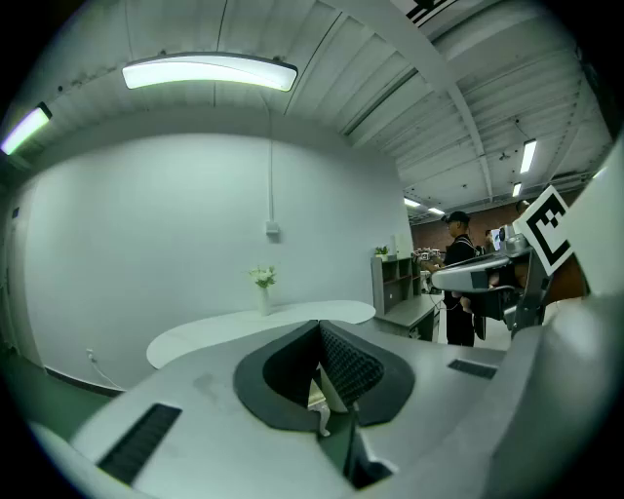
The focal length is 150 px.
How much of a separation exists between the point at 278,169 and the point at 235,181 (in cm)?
35.4

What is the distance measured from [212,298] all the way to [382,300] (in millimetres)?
1458

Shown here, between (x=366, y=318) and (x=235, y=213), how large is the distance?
40.21 inches

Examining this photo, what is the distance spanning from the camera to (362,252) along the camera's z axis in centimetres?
140.8

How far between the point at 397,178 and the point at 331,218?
1436 millimetres

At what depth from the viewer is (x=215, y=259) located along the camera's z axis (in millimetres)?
848

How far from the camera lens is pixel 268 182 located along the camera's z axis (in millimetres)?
1040

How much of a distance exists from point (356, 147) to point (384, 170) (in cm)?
53.4

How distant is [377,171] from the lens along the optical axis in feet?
5.456

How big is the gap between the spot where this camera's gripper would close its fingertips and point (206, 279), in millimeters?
1001

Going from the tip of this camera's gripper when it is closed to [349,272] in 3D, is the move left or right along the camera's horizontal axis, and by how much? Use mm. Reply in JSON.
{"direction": "right", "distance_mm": 315}

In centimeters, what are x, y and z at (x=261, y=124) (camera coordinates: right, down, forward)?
(-46.4, -109.9, 102.9)

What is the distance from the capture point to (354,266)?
135.0 cm

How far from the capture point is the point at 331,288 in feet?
3.996

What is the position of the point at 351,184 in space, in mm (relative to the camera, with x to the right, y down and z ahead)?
(381, -658, 1419)

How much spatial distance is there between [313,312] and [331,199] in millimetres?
960

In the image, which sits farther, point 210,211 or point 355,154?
point 355,154

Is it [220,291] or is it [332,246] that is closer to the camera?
[220,291]

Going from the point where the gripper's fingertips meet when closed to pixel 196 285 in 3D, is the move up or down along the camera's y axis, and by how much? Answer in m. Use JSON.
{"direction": "down", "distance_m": 0.180}

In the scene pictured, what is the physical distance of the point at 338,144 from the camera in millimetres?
1398

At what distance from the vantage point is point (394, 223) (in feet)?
5.604

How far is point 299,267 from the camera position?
1.107 metres

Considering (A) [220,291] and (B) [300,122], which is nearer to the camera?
(A) [220,291]

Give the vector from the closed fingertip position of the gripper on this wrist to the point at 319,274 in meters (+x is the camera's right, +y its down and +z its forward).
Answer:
(0.032, 0.157, 1.069)

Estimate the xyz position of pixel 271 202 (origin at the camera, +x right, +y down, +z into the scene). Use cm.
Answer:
(-31.8, -34.5, 104.3)
